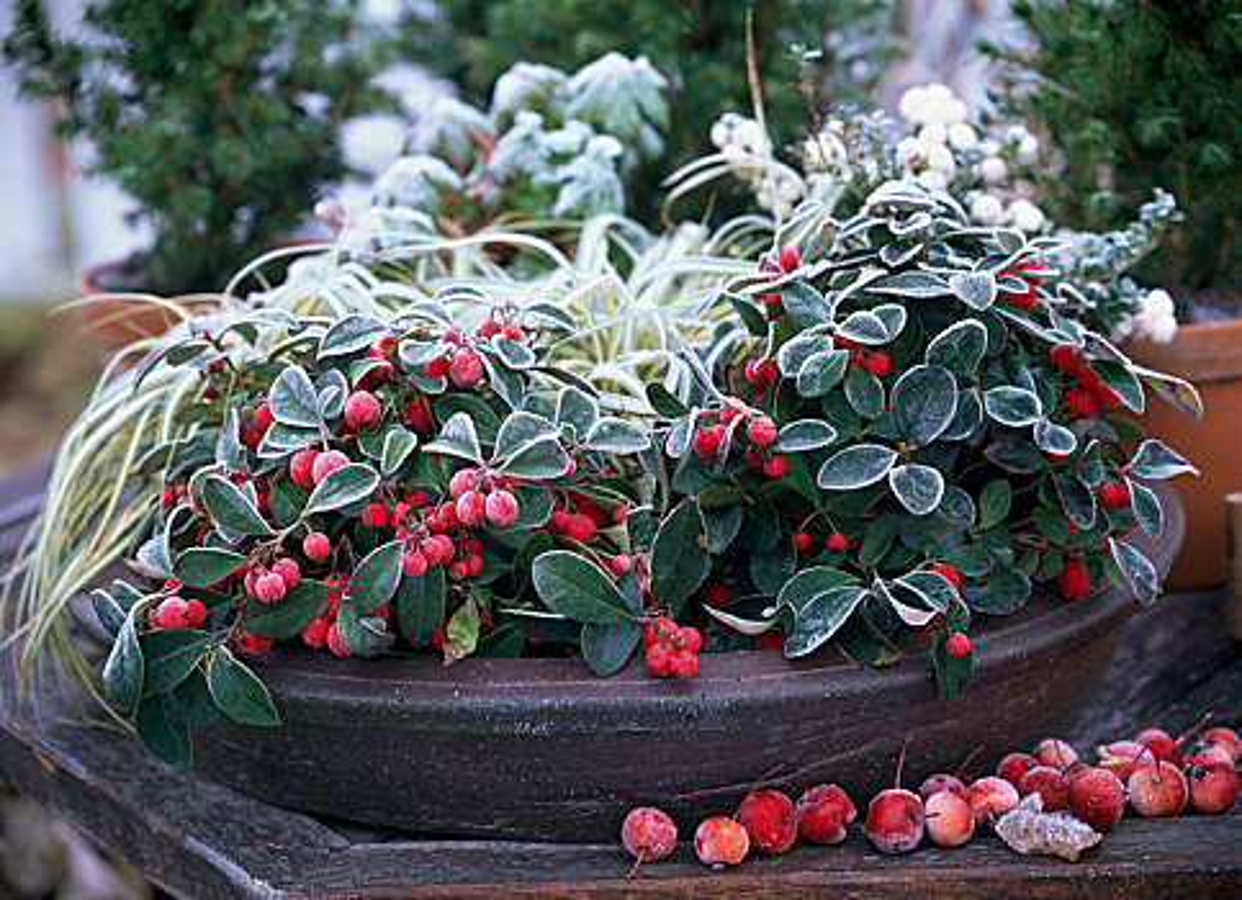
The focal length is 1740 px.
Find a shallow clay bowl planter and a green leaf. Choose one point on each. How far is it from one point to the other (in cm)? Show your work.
Shallow clay bowl planter: at (651, 723), depth ≈ 55.5 cm
Green leaf: at (680, 556), depth ≈ 56.8 cm
Offset in the image plane ≈ 5.3 cm
Depth offset = 56.8 − 55.5 = 1.3 cm
Total distance = √(offset in the image plane² + depth offset²) = √(5.3² + 1.3²) = 5.5 cm
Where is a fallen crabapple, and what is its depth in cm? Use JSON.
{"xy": [896, 816], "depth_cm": 56.1}
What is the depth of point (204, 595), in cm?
58.1
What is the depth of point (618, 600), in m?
0.56
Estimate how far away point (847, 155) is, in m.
0.72
